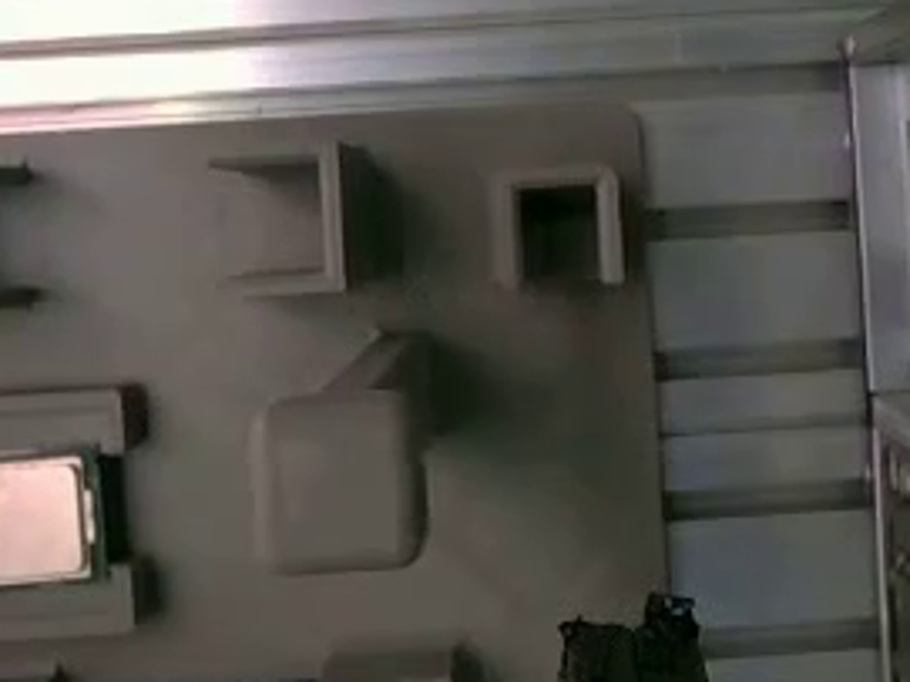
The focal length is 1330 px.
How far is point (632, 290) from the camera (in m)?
0.374
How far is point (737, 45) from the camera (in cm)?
38.1
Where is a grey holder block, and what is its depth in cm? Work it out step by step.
Pixel: (337, 451)
Opposite edges: (337, 377), (337, 569)
Span in the image = 569 − 377 = 192 px
Physical span ≈ 3.3 cm
Distance = focal length × physical span / span in the image = 1330 × 3.3 / 192 = 22.9 cm
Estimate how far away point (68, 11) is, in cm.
37.8
